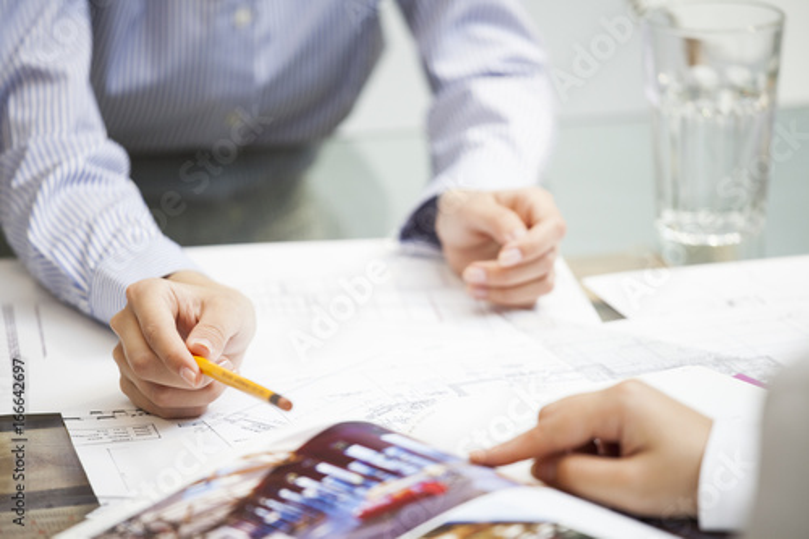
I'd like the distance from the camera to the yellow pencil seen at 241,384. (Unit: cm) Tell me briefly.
Approximately 99 centimeters.
